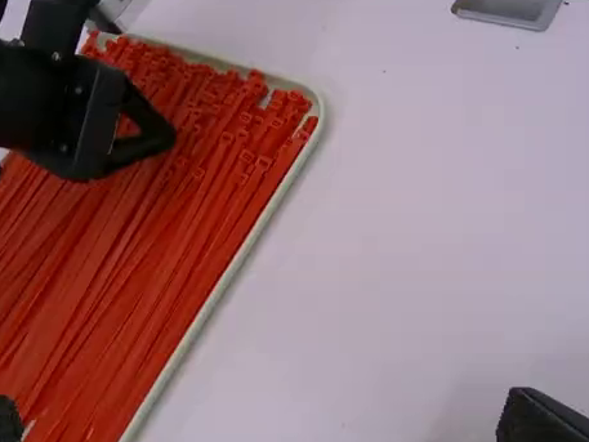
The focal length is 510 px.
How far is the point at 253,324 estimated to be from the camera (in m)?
0.31

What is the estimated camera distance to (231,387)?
0.988 ft

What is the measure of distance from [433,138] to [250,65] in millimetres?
159

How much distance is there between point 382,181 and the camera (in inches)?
12.92

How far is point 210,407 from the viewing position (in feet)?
0.98

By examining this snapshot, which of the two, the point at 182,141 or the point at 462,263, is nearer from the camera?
the point at 462,263

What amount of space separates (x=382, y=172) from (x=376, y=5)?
0.471 feet

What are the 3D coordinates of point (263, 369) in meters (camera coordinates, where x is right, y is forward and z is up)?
(-0.019, 0.300, -0.089)

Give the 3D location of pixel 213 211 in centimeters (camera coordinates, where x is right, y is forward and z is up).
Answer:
(-5.5, 34.2, 0.6)

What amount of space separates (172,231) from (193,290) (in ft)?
0.16

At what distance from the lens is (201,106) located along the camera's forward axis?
0.39m

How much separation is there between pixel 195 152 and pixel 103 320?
13.5 cm

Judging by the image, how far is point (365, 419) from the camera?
0.894 feet

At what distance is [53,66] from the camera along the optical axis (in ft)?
0.87

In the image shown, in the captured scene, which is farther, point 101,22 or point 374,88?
point 374,88

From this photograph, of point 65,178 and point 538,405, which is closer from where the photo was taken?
point 538,405

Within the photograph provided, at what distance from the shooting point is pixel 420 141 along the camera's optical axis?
332 millimetres
